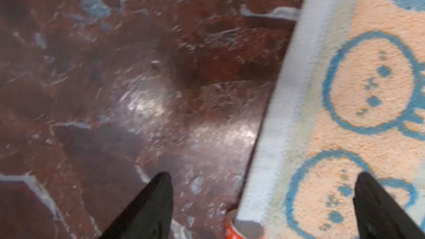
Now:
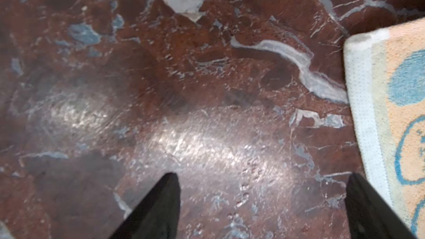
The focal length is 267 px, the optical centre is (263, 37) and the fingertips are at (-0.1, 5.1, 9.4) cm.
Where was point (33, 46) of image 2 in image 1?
[51, 21]
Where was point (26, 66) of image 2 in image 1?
[47, 40]
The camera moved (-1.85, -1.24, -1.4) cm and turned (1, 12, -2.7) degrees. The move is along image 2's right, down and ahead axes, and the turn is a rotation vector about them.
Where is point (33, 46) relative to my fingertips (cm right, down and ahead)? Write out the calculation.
Match in image 1: (51, 21)
Lens distortion: small
With the camera's turn undone = (51, 21) rotated by (-1, -12, 2.7) degrees = (-59, 9)
Disparity in x = -59 − 33 = -92 px
Pixels from centre = -59 − 263 = -322 px
Depth = (focal length × move right − pixels from centre × move ahead) ÷ disparity = (267 × (-1.85) − (-322) × (-1.4)) ÷ (-92) = (-493.95 − 450.8) ÷ (-92) = -944.75 ÷ (-92) = 10.3 cm
Right of the camera = (x − centre x) × depth ÷ focal length = (33 − 263) × 10.3 ÷ 267 = -8.9 cm
Down from the camera = (y − centre y) × depth ÷ focal length = (46 − 37) × 10.3 ÷ 267 = 0.3 cm
From the fingertips = (right, down, depth) − fingertips = (-8.9, 0.3, 10.3) − (-0.1, 5.1, 9.4) = (-8.8, -4.8, 0.9) cm
Would the fingertips close on that exact spot? no
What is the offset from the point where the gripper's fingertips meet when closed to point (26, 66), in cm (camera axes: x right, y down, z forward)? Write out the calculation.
Match in image 1: (47, 40)
Lens distortion: small
With the camera's turn undone = (47, 40) rotated by (-1, -12, 2.7) degrees = (-66, 32)
Disparity in x = -66 − 26 = -92 px
Pixels from centre = -66 − 263 = -329 px
Depth = (focal length × move right − pixels from centre × move ahead) ÷ disparity = (267 × (-1.85) − (-329) × (-1.4)) ÷ (-92) = (-493.95 − 460.6) ÷ (-92) = -954.55 ÷ (-92) = 10.4 cm
Right of the camera = (x − centre x) × depth ÷ focal length = (26 − 263) × 10.4 ÷ 267 = -9.2 cm
Down from the camera = (y − centre y) × depth ÷ focal length = (66 − 37) × 10.4 ÷ 267 = 1.1 cm
From the fingertips = (right, down, depth) − fingertips = (-9.2, 1.1, 10.4) − (-0.1, 5.1, 9.4) = (-9.1, -4.0, 1.0) cm
Would the fingertips close on that exact spot? no
